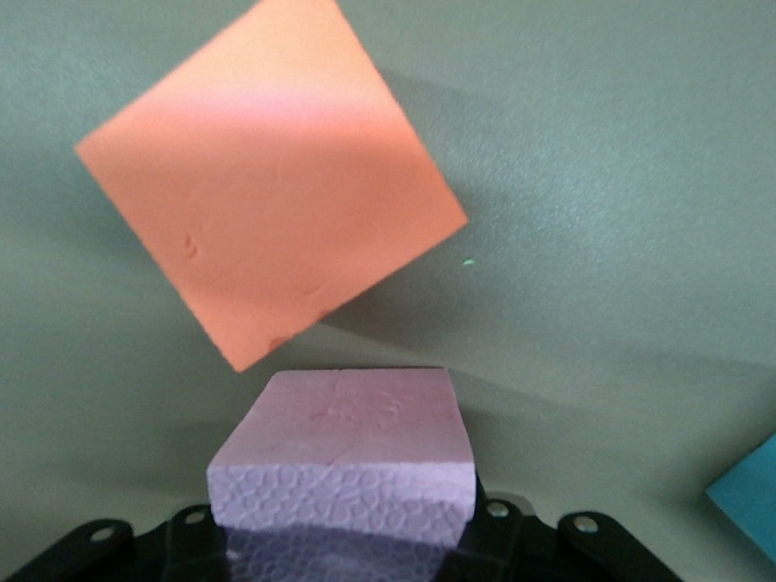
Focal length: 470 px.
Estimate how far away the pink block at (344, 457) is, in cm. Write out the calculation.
True span ≈ 5.9 cm
Edge pixels: (216, 457), (472, 457)
Span in pixels = 472 − 216 = 256 px
Distance = focal length × true span ÷ span in pixels = 470 × 5.9 ÷ 256 = 10.8 cm
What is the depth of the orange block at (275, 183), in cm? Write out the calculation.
True span ≈ 5.7 cm
Edge pixels: (192, 56), (349, 298)
Span in pixels = √((349 − 192)² + (298 − 56)²) = 288 px
Distance = focal length × true span ÷ span in pixels = 470 × 5.7 ÷ 288 = 9.3 cm
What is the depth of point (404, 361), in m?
0.16
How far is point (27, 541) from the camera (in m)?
0.18
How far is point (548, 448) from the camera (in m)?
0.17
